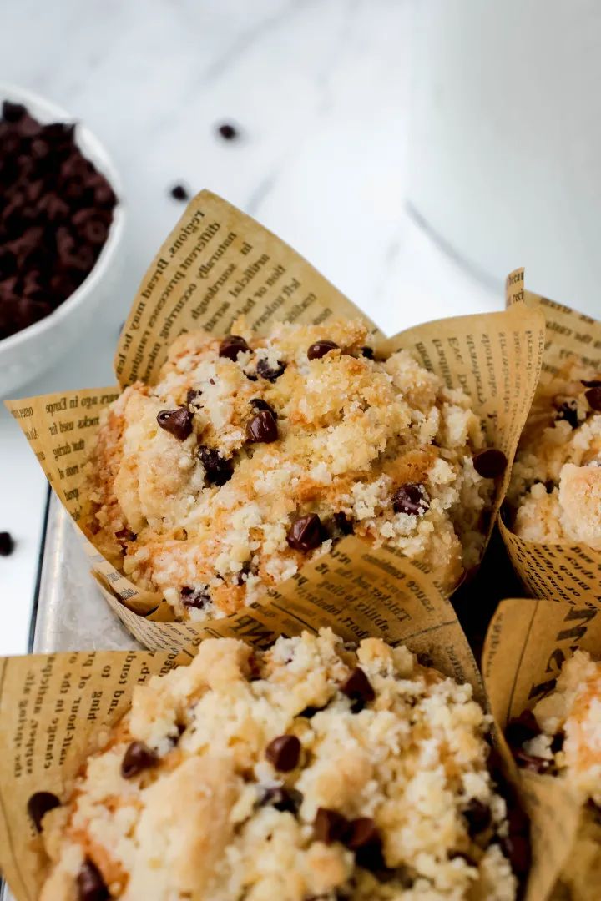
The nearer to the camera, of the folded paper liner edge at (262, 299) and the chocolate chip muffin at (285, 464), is the chocolate chip muffin.
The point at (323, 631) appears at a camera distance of 10 inches.
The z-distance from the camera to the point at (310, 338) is 11 inches.
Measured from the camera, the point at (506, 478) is 11 inches away.
